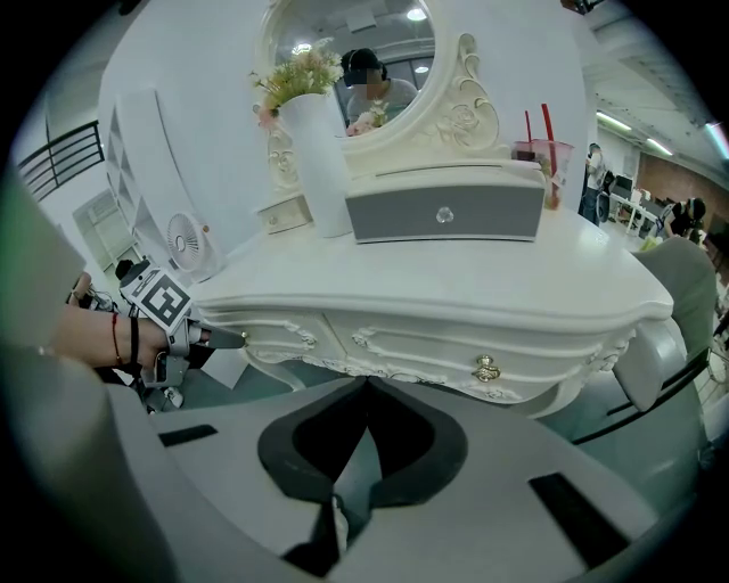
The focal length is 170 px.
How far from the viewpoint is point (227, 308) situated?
25.2 centimetres

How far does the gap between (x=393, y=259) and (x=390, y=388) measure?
0.480ft

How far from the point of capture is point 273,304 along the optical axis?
0.687 feet

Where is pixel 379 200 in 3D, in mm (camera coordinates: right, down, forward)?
(18, -114, 196)

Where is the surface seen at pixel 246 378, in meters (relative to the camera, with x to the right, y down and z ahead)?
(-0.838, 0.602, 0.996)

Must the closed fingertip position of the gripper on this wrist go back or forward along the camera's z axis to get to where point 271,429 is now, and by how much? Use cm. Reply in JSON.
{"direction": "back", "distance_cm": 5.8}

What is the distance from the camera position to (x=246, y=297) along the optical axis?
22.5 cm

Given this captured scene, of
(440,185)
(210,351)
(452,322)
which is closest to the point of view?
(452,322)

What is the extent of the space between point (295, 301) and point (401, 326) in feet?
0.41

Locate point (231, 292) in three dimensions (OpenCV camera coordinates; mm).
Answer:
(-227, -2, 249)

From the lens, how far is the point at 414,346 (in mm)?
208

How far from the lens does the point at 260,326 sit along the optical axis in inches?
11.62

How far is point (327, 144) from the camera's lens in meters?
0.22

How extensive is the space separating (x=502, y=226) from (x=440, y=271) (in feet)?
0.34

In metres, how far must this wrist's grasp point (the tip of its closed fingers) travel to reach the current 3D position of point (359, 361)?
0.20

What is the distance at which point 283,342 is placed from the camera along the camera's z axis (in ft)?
1.04

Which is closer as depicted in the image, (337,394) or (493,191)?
(337,394)

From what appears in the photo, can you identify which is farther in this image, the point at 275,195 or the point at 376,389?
the point at 275,195

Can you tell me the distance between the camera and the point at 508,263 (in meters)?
0.15

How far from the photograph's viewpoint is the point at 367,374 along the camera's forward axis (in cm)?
30.6

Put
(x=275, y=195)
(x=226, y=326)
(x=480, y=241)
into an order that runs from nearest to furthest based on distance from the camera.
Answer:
(x=480, y=241), (x=226, y=326), (x=275, y=195)

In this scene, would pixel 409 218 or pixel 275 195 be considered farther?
pixel 275 195

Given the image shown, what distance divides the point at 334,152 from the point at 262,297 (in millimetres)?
252

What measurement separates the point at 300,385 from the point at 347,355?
0.64m

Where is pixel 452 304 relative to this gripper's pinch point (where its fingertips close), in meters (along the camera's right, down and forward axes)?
(0.078, -0.044, 0.024)

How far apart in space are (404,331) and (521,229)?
188 mm

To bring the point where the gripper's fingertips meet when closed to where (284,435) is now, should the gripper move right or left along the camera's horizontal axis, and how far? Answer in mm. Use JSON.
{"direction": "left", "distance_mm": 22}
